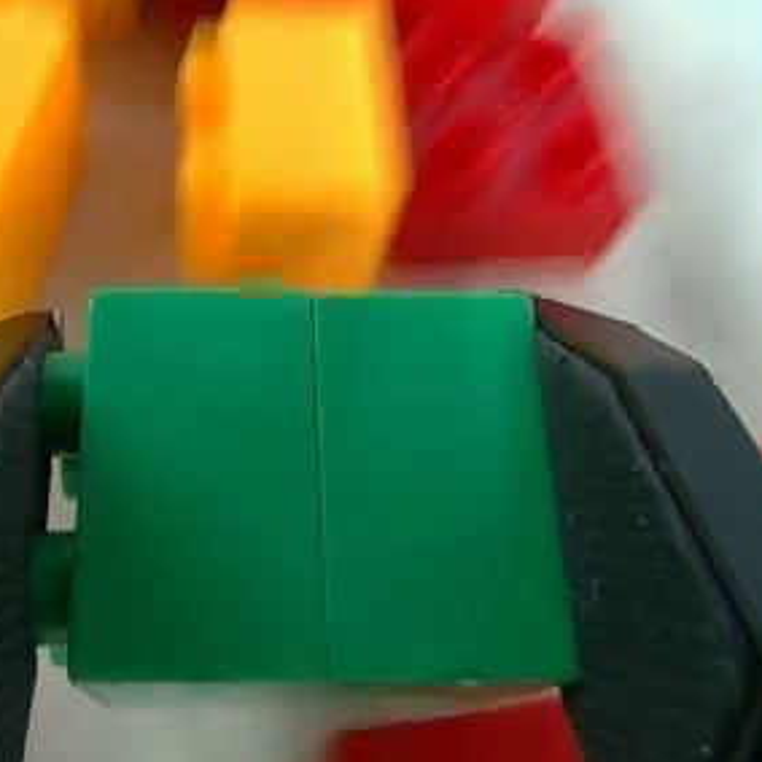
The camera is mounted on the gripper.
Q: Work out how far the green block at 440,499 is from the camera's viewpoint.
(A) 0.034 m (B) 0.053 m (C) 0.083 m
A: C
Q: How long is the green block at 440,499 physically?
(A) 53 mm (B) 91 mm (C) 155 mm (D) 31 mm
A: D
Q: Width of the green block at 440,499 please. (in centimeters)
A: 1.8 cm.
